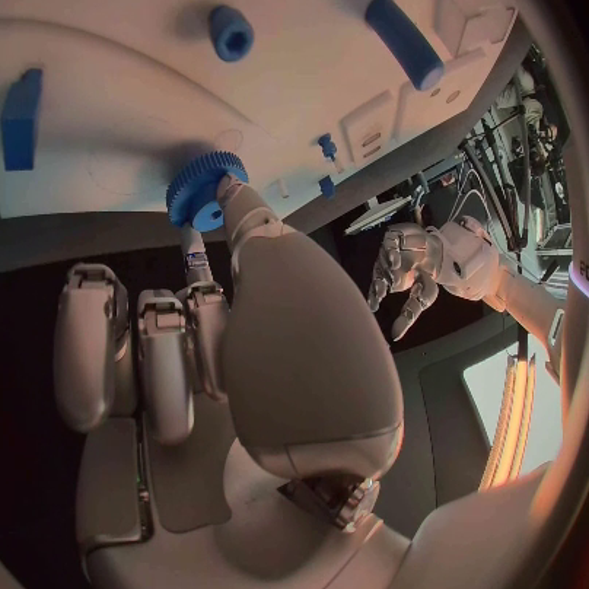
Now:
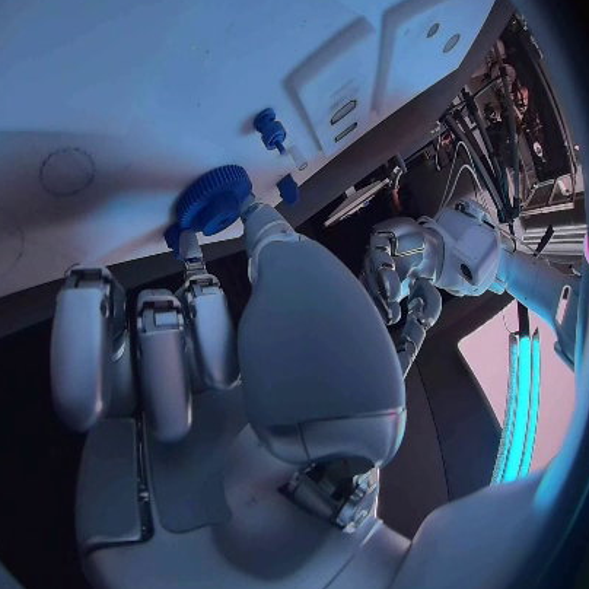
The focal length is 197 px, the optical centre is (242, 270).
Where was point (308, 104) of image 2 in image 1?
[350, 134]
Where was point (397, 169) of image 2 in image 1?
[419, 189]
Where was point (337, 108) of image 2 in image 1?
[367, 137]
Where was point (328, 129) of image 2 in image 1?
[360, 149]
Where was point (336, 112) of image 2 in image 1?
[366, 139]
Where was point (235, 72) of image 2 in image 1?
[319, 114]
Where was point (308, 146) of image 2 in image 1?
[346, 158]
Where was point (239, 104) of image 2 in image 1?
[315, 129]
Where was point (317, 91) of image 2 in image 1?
[357, 127]
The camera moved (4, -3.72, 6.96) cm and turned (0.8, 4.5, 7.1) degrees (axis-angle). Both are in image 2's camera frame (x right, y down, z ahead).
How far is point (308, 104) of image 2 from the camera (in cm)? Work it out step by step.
In image 1: (350, 134)
Lens distortion: too large to triangulate
Estimated depth ≈ 9.6 cm
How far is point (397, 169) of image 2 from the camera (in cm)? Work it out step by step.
In image 1: (419, 189)
Lens distortion: too large to triangulate
Estimated depth ≈ 97.8 cm
